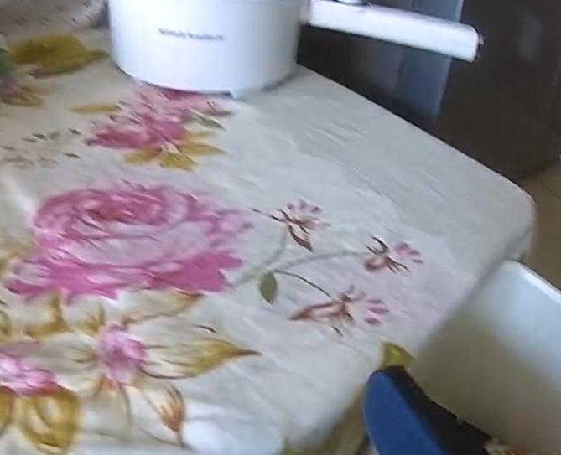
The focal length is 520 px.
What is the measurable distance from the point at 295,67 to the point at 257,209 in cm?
29.1

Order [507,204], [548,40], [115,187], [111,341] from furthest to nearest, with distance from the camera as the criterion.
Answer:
[548,40] > [507,204] > [115,187] > [111,341]

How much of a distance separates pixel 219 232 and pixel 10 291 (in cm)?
15.4

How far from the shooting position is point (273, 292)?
0.335 m

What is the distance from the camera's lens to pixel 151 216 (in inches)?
14.79

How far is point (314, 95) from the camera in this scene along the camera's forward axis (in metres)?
0.567

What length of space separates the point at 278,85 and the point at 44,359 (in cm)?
41.5

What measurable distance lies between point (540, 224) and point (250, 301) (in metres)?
0.849

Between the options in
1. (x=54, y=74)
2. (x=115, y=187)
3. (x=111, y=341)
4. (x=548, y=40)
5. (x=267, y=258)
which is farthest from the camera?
(x=548, y=40)

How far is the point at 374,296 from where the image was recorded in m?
0.345

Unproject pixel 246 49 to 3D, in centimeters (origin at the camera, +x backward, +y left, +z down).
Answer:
(-50.1, 2.8, -17.9)

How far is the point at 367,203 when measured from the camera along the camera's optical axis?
42.4 cm

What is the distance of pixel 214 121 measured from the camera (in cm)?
49.5

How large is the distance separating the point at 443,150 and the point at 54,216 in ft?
1.236

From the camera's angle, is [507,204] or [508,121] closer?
[507,204]

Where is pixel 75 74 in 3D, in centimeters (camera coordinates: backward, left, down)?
(-54.7, 23.2, -18.1)

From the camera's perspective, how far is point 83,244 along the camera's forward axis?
34.3 centimetres

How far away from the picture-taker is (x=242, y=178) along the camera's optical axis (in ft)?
1.406

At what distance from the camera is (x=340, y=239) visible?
1.264 feet

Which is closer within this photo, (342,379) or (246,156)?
(342,379)

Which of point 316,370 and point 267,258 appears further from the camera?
point 267,258

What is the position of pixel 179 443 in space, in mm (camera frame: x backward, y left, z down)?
(-248, 48, 112)
